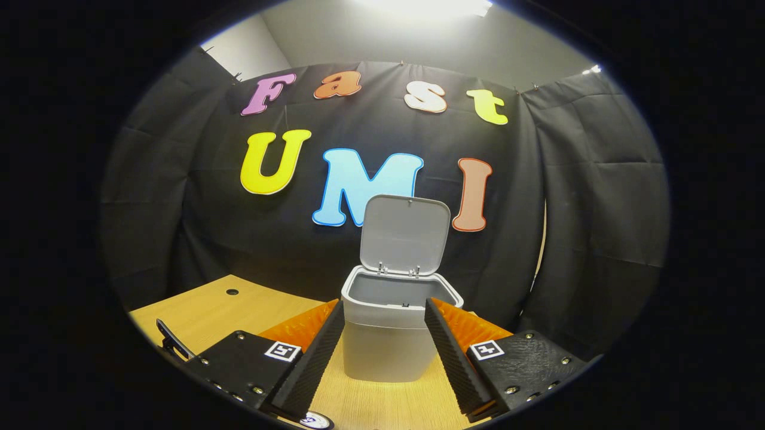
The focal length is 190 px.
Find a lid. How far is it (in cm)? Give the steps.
Position in the image: (404, 230)
Edges: (362, 229), (445, 240)
Size in pixels = √((445 − 362)² + (240 − 229)²) = 84 px
Real size ≈ 19.9 cm
Distance = focal length × real size / size in pixels = 190 × 19.9 / 84 = 45.0 cm
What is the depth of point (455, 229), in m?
0.650
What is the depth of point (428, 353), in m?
0.266
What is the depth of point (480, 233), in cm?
67.4
